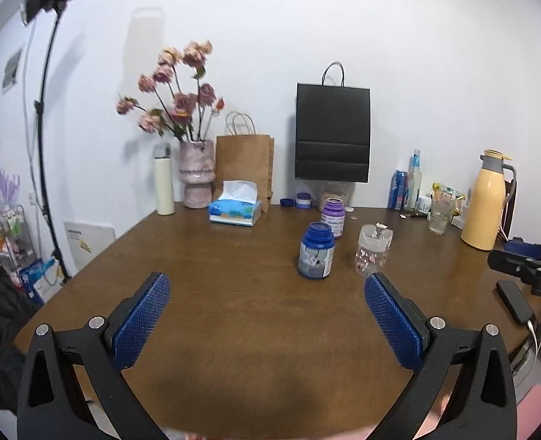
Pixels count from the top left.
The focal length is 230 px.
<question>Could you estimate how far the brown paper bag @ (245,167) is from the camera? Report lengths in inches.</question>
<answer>30.2 in</answer>
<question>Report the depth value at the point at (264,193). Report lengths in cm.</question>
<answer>77.1 cm</answer>
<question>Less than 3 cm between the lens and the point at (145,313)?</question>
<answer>No</answer>
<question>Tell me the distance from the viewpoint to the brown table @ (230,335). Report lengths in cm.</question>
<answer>28.3 cm</answer>
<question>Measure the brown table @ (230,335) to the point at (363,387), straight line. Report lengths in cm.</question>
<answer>18.6 cm</answer>
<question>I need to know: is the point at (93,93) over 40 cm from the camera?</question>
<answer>Yes</answer>
